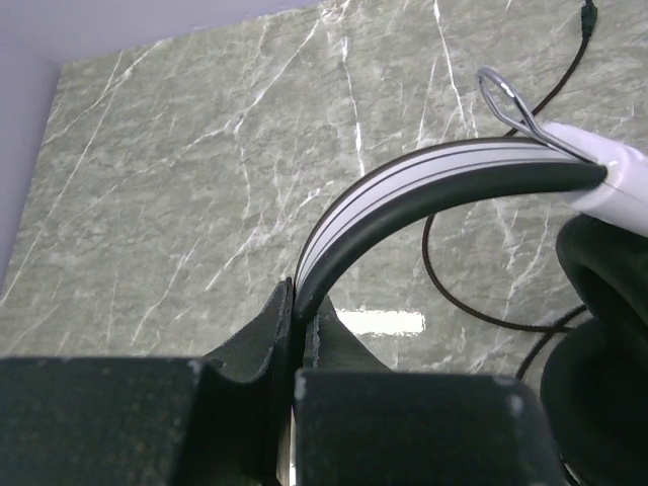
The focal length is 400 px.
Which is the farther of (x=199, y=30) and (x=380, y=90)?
(x=199, y=30)

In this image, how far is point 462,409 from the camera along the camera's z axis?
0.034 metres

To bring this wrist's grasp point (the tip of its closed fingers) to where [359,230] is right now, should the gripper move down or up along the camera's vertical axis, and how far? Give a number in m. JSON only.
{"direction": "up", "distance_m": 0.022}

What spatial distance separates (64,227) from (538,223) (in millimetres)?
535

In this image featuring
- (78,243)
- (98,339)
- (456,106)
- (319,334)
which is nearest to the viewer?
(319,334)

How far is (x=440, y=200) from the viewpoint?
0.321ft

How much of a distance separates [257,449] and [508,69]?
404mm

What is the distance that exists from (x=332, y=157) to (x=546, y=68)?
0.686 ft

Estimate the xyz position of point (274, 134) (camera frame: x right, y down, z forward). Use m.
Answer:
(-0.052, -0.121, 0.430)

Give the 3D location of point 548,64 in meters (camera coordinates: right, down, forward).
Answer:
(0.203, -0.163, 0.353)

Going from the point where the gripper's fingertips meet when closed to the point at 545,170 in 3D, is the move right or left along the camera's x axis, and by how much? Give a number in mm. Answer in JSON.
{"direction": "right", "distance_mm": 60}

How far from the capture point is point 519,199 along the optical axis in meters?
0.331

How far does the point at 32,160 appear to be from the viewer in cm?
55.8

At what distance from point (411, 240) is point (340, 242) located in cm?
25.7

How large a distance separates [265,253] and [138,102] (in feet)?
0.967

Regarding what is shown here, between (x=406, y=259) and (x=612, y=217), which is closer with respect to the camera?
(x=612, y=217)

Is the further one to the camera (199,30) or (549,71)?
(199,30)

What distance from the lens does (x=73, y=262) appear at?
47.8 cm

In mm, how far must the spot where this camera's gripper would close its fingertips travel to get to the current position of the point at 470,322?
215

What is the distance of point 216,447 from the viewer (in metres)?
0.043

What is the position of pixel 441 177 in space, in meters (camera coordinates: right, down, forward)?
(0.030, -0.017, 0.098)

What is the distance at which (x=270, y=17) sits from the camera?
0.479 meters

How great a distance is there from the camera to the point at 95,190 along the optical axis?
1.631ft

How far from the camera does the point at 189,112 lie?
1.575 ft

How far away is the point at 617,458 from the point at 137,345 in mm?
408

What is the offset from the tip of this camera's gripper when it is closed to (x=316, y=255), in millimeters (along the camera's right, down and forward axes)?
(4, -15, -36)

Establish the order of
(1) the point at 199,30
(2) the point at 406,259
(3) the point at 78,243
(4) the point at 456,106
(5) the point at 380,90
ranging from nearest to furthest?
(2) the point at 406,259
(4) the point at 456,106
(5) the point at 380,90
(3) the point at 78,243
(1) the point at 199,30
